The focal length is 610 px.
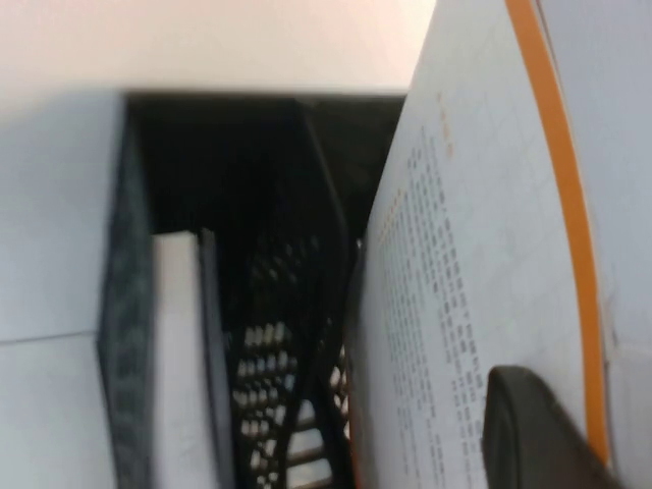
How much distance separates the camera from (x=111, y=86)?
307 millimetres

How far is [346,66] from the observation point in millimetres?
343

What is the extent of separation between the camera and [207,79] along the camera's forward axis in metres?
0.321

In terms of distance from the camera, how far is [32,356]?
1.596 feet

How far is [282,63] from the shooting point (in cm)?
32.8

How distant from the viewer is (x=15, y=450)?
450 millimetres

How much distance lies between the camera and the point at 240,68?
12.69 inches

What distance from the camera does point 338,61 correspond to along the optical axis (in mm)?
338

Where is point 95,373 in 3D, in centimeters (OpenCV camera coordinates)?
(-18.2, 9.7, 49.6)

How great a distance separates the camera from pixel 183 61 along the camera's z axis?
1.011ft
